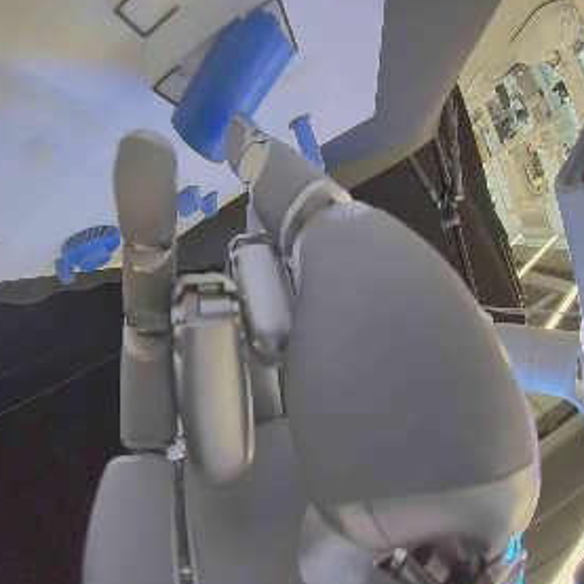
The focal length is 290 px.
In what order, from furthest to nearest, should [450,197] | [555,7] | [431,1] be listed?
[555,7], [450,197], [431,1]

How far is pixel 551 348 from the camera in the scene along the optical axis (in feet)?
1.073

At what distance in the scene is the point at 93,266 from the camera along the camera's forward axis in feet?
0.831

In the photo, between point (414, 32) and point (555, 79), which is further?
point (555, 79)

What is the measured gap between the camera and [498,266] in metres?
1.269

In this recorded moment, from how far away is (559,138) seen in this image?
74.53 inches

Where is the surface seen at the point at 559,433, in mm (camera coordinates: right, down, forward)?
(2955, 1442, 2206)

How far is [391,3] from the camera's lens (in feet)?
0.443

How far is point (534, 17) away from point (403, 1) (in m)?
2.347

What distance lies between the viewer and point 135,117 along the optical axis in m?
0.141

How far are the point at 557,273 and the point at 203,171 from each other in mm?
4757

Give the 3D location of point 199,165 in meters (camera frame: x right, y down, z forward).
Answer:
(-0.081, -0.084, 0.226)

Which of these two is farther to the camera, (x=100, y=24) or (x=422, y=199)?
(x=422, y=199)

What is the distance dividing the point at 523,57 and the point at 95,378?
2.981m

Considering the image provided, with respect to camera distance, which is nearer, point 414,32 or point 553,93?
point 414,32

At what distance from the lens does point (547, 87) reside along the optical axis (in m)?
1.768

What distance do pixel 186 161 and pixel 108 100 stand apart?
0.092 m

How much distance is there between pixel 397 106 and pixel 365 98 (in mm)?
87

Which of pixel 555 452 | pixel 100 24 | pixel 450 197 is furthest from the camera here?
pixel 555 452

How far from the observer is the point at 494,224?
1.297 m

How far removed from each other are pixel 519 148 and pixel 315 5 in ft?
11.561

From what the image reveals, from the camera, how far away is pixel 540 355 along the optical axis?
338 millimetres

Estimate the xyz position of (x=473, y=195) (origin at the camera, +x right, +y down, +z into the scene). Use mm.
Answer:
(932, -383, 1229)
